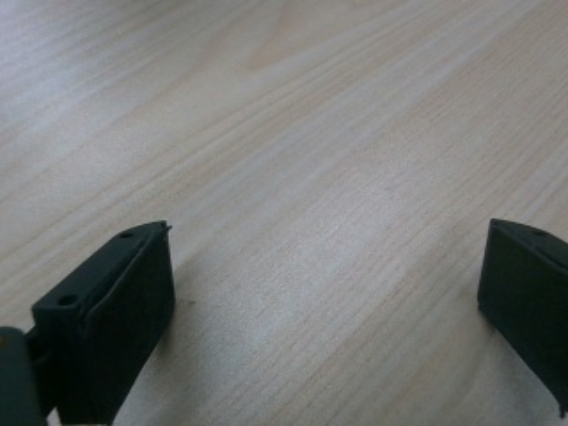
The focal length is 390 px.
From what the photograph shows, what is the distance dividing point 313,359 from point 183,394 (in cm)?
3.4

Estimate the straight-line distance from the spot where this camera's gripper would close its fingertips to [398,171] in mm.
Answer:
36

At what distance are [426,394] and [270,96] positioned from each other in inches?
4.35

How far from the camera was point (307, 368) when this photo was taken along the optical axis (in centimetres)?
9.9

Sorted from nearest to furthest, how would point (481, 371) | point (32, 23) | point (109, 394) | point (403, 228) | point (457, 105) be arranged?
point (109, 394) < point (481, 371) < point (403, 228) < point (457, 105) < point (32, 23)

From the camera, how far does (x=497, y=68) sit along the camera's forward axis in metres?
0.152

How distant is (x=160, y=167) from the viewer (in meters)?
0.130

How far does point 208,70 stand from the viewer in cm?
15.3

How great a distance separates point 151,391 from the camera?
3.84 inches

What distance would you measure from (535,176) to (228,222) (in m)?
0.103

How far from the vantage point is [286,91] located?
147mm

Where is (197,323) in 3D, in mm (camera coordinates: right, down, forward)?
(-23, 30, 105)

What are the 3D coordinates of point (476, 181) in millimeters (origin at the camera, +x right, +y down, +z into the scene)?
(64, -10, 125)

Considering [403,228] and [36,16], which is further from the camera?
[36,16]

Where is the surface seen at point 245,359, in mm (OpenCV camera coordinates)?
(-10, 38, 101)

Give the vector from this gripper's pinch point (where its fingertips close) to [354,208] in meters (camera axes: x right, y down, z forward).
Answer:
(0.009, -0.009, 0.008)

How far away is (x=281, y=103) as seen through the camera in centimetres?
14.4

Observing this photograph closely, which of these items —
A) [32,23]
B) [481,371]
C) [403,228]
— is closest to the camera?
[481,371]

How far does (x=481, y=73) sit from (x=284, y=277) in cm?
11.5

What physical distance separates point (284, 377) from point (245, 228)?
44 millimetres

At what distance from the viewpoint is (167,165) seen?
13.1 cm

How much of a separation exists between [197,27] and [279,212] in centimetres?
9.7

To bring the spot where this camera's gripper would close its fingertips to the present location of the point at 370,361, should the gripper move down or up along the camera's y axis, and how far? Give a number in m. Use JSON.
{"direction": "down", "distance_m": 0.031}

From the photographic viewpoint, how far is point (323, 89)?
14.7 centimetres

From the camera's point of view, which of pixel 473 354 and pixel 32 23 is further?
pixel 32 23

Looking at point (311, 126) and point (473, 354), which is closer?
point (473, 354)

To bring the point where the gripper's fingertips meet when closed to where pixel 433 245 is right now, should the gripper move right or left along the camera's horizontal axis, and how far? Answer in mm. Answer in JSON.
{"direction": "right", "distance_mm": 32}
